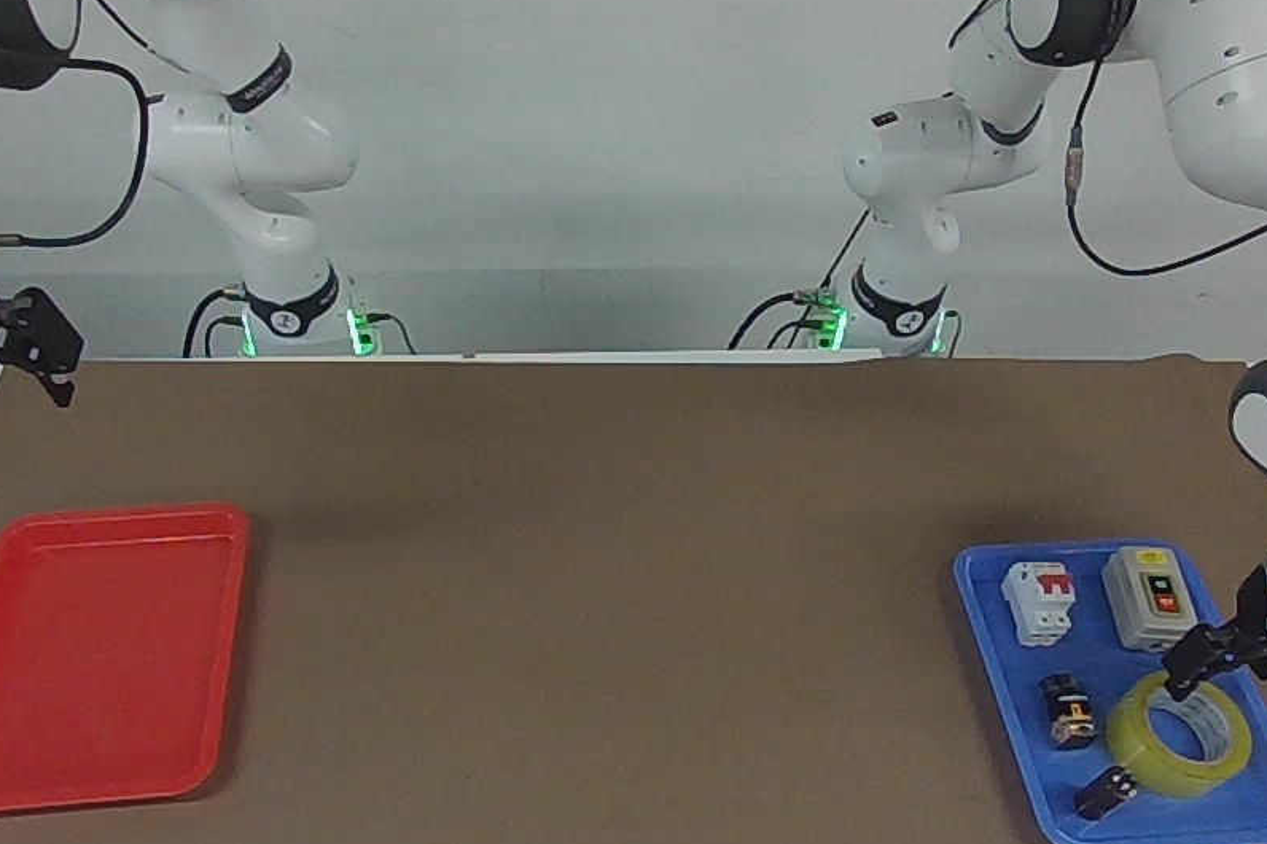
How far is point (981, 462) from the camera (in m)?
1.155
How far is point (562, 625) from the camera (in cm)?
101.8
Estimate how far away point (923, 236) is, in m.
1.198
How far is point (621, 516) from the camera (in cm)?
110.5
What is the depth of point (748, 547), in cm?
108.2
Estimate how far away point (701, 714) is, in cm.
96.4
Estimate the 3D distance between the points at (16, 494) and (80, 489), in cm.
7.0
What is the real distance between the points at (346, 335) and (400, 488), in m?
0.338
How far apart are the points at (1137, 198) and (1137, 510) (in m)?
0.999
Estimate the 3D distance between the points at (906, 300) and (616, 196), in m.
0.689
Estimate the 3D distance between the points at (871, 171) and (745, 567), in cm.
47.8
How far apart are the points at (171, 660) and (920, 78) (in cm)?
144.0
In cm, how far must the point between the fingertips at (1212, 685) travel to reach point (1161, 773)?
9.4
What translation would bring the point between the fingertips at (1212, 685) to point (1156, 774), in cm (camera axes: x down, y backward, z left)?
8.3, -0.1, 5.1
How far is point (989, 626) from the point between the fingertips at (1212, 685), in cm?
20.0
